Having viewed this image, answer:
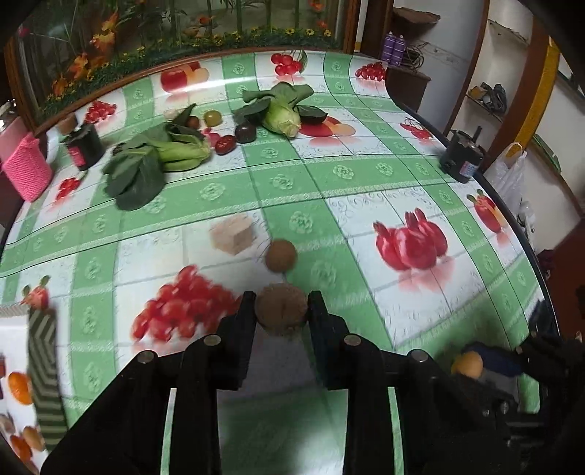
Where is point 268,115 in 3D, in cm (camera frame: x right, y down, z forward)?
(-1.7, -15.1, 24.5)

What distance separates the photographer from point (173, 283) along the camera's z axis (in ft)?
0.49

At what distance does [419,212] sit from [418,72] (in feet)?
4.95

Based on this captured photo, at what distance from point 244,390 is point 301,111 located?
12.12 inches

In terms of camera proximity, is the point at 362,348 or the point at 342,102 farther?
the point at 342,102

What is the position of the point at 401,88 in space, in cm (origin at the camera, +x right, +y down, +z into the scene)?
(74.6, -94.4, 102.3)

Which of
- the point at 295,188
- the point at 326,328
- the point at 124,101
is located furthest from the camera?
the point at 124,101

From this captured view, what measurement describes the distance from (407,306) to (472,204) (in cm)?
20.6

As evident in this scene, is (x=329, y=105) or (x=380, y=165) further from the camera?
(x=329, y=105)

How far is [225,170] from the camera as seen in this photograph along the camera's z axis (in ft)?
0.72

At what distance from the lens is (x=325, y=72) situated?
1.161 ft

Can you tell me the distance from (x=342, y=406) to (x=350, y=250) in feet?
0.39

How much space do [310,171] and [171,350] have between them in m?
0.20

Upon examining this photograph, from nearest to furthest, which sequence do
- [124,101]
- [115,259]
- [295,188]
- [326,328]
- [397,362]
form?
[397,362]
[326,328]
[115,259]
[295,188]
[124,101]

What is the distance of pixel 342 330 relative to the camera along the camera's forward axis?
8.7cm

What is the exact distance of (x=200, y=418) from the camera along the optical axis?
4.2 centimetres

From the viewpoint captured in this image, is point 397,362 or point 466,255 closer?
point 397,362

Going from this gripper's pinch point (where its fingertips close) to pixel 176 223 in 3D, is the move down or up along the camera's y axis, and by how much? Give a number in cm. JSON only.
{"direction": "up", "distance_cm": 4.9}

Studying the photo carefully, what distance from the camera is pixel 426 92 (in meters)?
1.07

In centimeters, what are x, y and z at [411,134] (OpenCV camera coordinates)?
(22.4, -18.1, 31.0)

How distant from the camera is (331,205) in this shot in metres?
0.20

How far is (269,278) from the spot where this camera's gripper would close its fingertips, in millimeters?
29

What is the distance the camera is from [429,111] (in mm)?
1142

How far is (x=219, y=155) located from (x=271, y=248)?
0.470ft

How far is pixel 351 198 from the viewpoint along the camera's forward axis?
207 millimetres

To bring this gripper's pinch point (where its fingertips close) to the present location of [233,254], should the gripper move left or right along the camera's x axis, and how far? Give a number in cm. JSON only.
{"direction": "left", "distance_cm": 3.5}

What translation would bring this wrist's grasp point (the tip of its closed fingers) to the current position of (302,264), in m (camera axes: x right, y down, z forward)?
(0.015, -0.016, 0.034)
